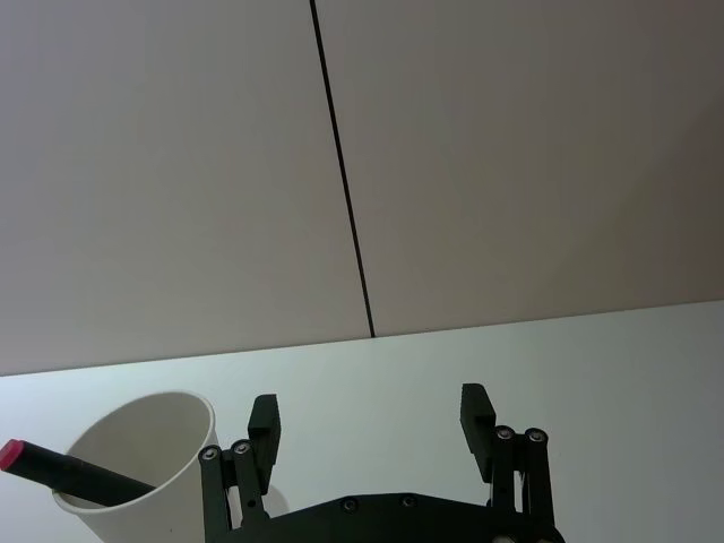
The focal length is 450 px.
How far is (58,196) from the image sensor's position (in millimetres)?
442

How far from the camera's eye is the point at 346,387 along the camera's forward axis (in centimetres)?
43.8

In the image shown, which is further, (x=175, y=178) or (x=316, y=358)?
(x=316, y=358)

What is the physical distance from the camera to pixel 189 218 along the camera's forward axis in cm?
44.5

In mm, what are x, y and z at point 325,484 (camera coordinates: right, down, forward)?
(-27, 167, 348)

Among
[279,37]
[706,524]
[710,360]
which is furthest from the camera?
[710,360]

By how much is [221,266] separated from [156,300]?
0.09 m

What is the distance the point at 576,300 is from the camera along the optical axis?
461 mm

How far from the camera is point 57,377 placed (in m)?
0.54

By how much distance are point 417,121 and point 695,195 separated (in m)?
0.26

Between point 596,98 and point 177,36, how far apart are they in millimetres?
351

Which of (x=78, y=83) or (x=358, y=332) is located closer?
(x=78, y=83)

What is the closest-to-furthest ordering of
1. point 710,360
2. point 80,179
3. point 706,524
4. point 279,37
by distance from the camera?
1. point 706,524
2. point 279,37
3. point 710,360
4. point 80,179

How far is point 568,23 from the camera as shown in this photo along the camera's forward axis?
1.118 feet

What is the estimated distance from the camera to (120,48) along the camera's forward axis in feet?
1.22

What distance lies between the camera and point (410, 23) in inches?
13.77

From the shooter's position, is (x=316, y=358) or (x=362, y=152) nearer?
(x=362, y=152)

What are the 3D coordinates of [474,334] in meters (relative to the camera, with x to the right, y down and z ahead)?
(0.123, 0.067, 0.476)

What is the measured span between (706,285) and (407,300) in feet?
0.98

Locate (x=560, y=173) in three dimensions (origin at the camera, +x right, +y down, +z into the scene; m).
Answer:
(0.180, -0.088, 0.398)

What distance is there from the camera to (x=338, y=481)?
1.143 feet

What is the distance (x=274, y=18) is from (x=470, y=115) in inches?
7.05

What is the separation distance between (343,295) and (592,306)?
0.26 metres
